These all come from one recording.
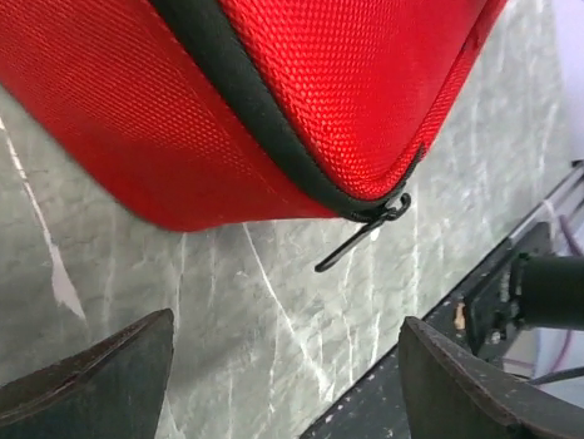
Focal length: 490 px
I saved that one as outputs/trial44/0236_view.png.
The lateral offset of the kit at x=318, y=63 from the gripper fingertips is 9mm right.
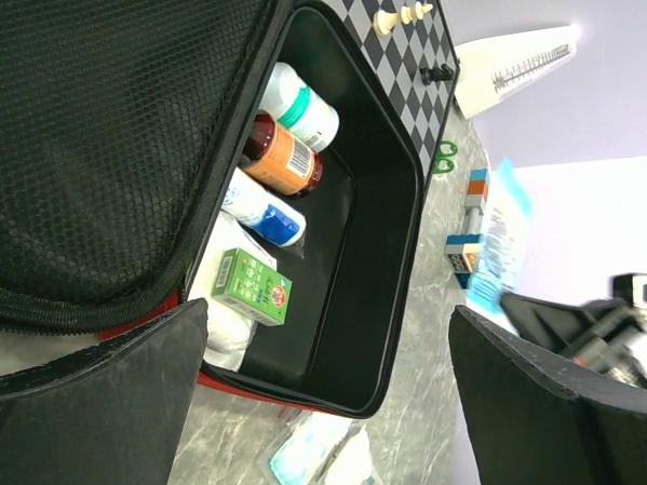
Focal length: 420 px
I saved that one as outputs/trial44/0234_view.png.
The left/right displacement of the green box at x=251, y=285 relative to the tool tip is 58mm left.
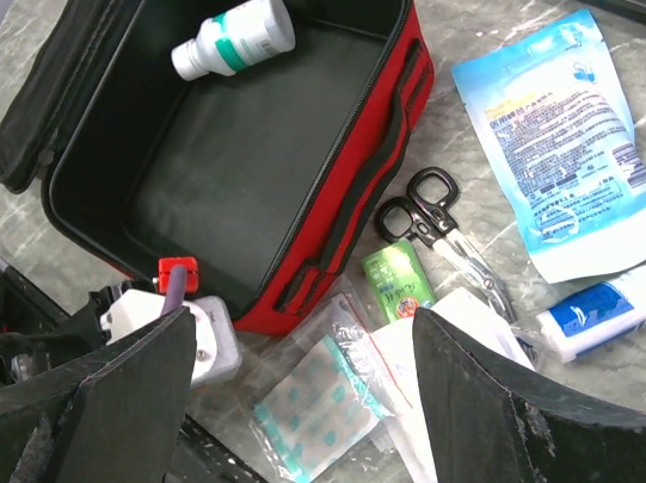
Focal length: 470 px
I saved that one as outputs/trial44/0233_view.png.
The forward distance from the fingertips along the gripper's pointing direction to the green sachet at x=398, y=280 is 109mm.
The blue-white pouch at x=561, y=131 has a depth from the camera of 299mm.
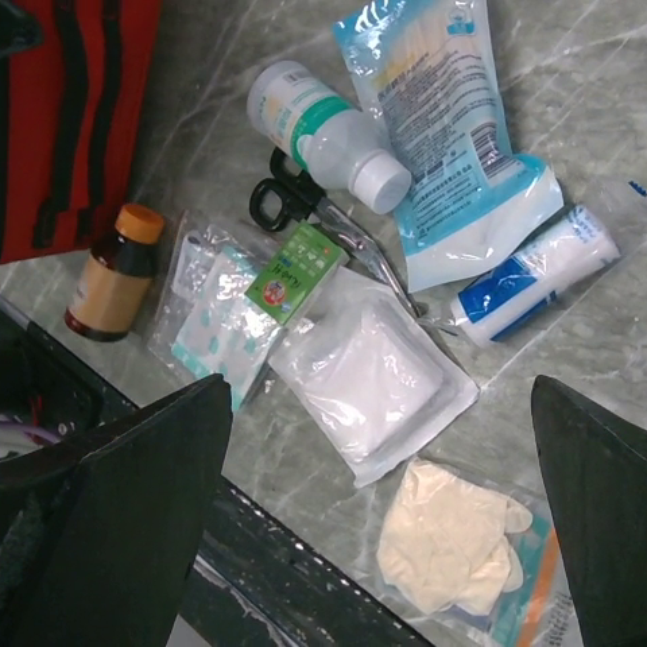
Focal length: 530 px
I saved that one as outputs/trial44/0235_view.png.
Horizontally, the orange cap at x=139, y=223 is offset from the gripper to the left.
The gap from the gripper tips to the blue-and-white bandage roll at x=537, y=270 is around 129mm.
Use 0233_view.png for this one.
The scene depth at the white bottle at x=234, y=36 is 366mm.
